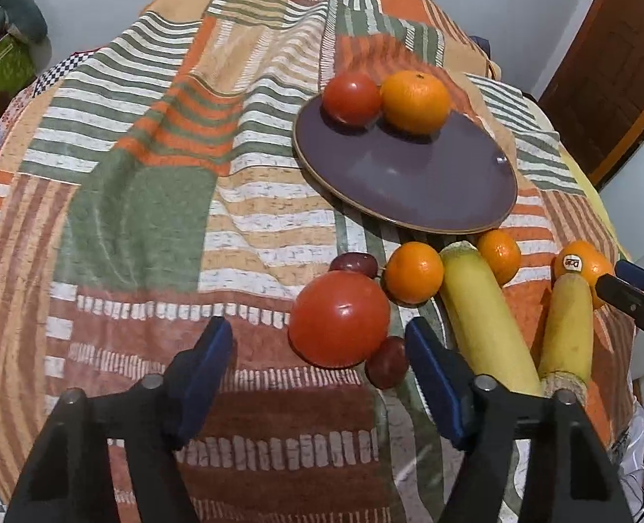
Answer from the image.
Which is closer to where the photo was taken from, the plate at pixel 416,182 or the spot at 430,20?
the plate at pixel 416,182

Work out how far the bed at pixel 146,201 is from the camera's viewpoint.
16.8 cm

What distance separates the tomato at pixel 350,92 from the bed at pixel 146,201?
16.9 cm

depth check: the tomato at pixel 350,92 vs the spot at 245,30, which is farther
the spot at 245,30

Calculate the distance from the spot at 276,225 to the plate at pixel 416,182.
11.3 cm

